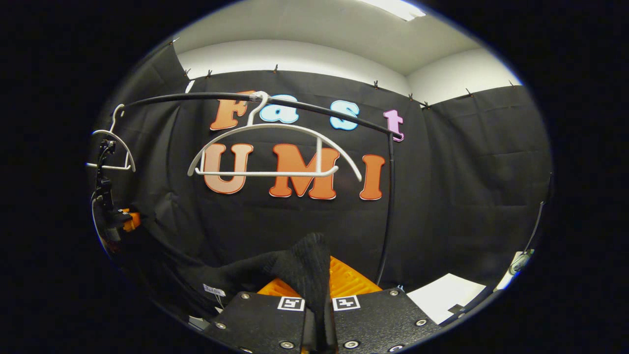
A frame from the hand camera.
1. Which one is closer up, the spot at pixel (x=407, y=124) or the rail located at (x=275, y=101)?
The rail located at (x=275, y=101)
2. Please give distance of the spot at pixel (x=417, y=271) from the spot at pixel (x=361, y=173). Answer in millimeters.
1178 millimeters
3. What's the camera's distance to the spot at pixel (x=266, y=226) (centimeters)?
89.5 centimeters
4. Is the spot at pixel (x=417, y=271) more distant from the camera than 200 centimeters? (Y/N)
N
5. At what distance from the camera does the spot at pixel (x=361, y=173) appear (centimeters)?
100.0 centimeters
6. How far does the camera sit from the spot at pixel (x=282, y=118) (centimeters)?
90.3 centimeters
